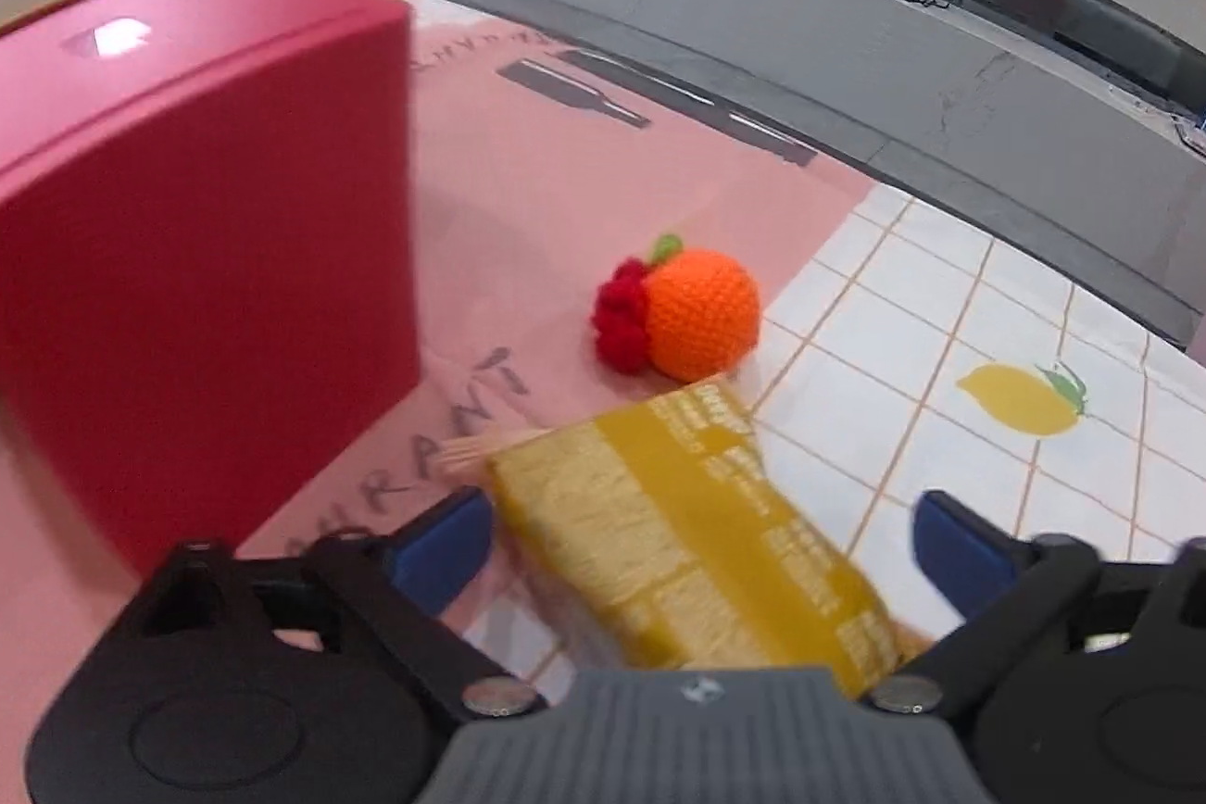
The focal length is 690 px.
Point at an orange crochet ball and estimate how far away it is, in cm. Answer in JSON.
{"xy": [701, 295], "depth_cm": 20.7}
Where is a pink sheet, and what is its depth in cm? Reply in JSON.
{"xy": [531, 190], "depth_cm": 28.3}
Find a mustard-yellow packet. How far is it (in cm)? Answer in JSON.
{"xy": [655, 511], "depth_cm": 14.7}
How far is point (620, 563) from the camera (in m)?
0.137
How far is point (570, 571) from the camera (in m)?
0.137
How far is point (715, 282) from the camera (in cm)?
21.0
